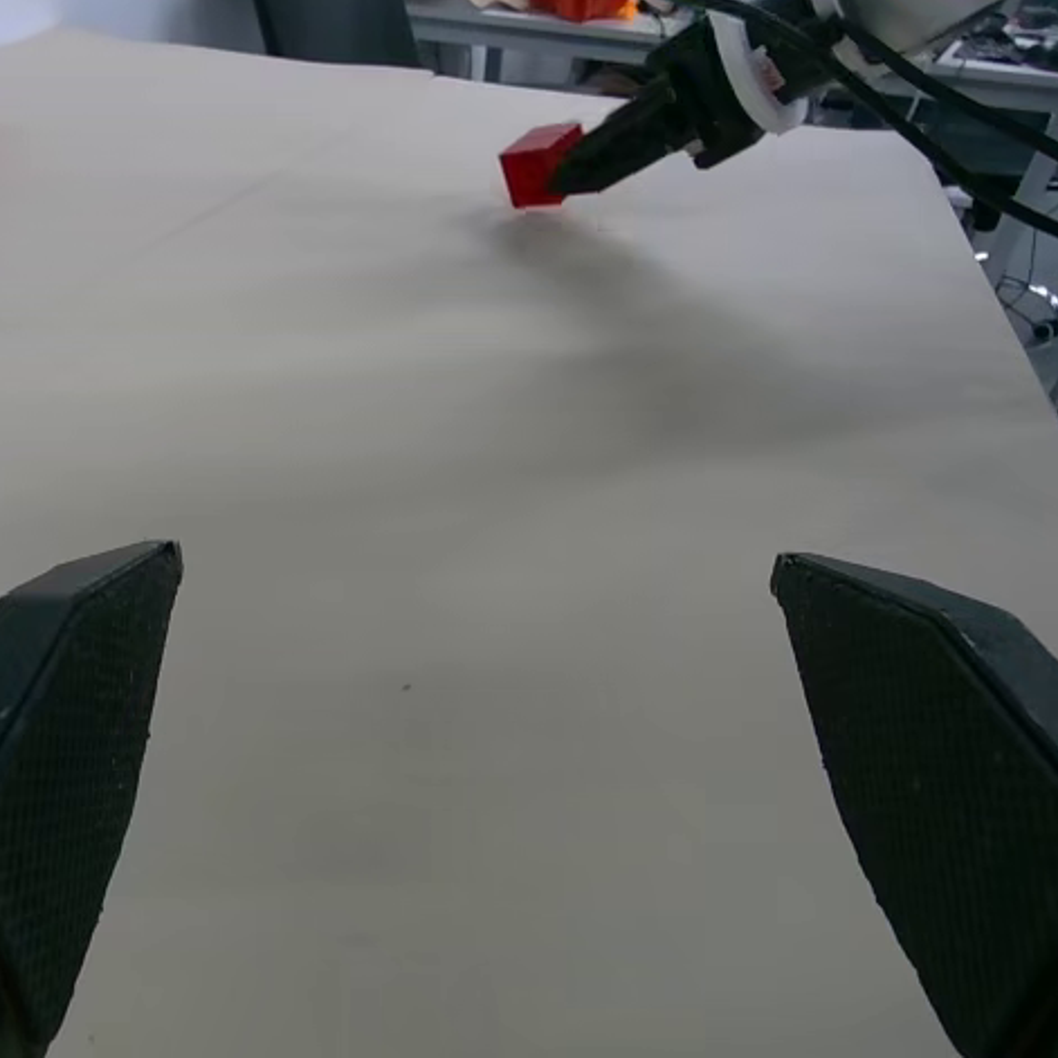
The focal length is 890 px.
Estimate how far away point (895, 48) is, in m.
0.337
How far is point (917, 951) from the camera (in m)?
0.074
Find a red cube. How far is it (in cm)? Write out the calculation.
Position in the image: (540, 149)
Edge pixels: (538, 129), (551, 202)
Apparent size = √((551 − 538)² + (202 − 129)²) = 74 px
True size ≈ 4.0 cm
Depth = focal length × true size / apparent size = 890 × 4.0 / 74 = 48.1 cm
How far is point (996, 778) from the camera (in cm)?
6.6
